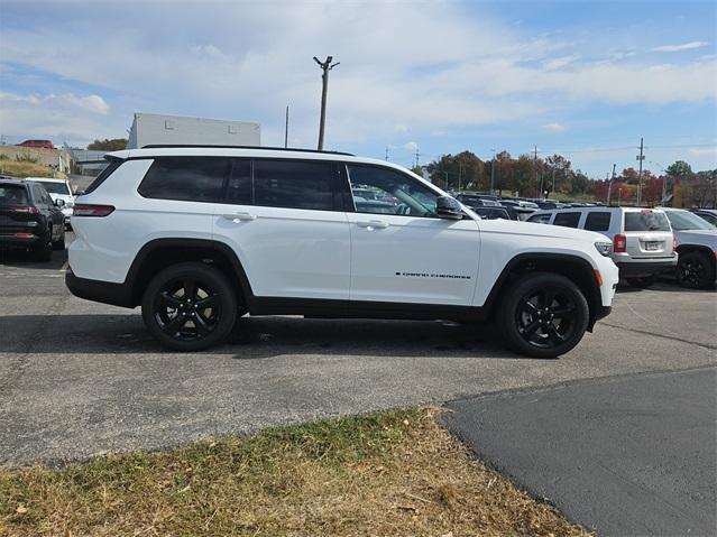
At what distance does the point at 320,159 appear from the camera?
19.2ft

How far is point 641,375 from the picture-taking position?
5479mm

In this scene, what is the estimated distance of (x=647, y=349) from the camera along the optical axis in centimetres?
660

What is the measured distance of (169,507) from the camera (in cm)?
288

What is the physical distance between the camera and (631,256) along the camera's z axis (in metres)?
11.9

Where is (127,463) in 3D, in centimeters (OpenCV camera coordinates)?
(-123, 104, 329)

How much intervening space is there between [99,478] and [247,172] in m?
3.30

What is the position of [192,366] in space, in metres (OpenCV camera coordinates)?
(-1.41, 0.83, 5.22)

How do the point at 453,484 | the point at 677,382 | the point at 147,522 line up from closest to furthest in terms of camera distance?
1. the point at 147,522
2. the point at 453,484
3. the point at 677,382

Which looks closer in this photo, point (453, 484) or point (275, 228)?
point (453, 484)

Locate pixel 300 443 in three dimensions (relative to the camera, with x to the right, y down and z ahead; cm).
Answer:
(-34, 103, 362)

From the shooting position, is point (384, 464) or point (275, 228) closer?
point (384, 464)

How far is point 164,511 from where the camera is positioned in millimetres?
2833

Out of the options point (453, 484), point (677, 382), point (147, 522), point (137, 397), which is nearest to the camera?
point (147, 522)

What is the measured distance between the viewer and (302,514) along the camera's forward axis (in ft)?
9.44

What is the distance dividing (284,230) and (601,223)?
8775mm

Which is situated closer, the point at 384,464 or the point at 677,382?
the point at 384,464

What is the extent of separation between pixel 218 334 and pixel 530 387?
2.78 m

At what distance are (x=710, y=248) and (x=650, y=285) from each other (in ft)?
4.62

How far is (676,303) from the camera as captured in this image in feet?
35.1

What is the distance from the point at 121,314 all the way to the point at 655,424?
5.88 metres

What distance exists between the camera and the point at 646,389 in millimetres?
5033

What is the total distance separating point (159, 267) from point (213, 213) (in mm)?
757
